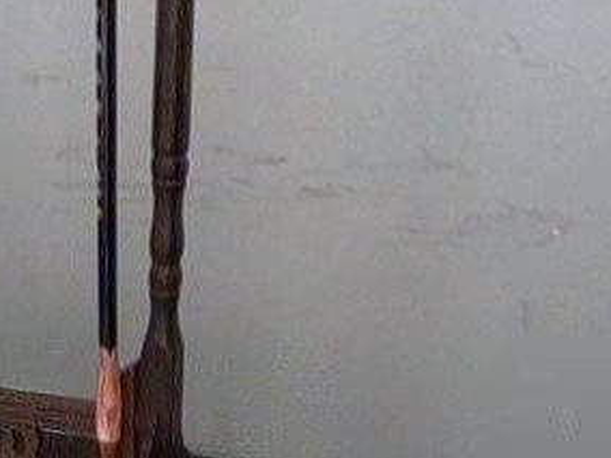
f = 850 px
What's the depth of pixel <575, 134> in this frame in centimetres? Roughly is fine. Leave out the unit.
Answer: 43
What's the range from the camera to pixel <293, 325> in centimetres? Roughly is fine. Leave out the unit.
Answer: 48
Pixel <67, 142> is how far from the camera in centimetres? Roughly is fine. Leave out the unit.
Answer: 47
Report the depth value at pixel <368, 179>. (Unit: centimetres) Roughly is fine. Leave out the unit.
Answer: 45
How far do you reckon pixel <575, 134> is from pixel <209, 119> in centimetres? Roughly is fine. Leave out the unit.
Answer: 18
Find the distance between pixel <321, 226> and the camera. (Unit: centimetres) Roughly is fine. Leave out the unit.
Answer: 46
